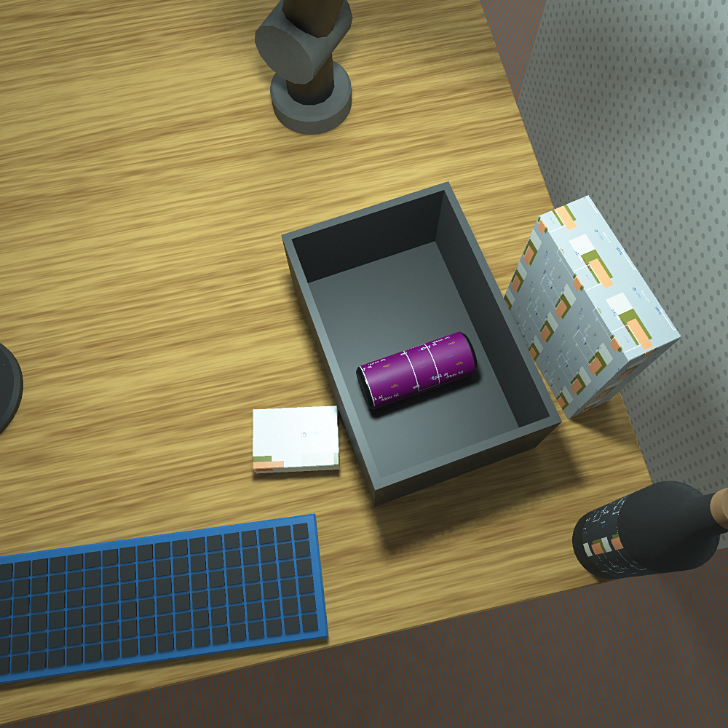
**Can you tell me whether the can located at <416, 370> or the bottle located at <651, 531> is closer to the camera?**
the bottle

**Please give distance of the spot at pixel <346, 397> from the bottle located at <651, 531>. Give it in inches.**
12.1 inches

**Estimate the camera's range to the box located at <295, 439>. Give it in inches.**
31.1 inches

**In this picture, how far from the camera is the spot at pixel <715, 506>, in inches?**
19.7 inches

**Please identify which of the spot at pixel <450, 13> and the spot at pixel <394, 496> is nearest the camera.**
the spot at pixel <394, 496>

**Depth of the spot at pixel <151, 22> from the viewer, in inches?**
40.5 inches

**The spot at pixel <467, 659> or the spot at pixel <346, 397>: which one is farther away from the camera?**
the spot at pixel <467, 659>

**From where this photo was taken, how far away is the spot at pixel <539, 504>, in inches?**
31.1 inches

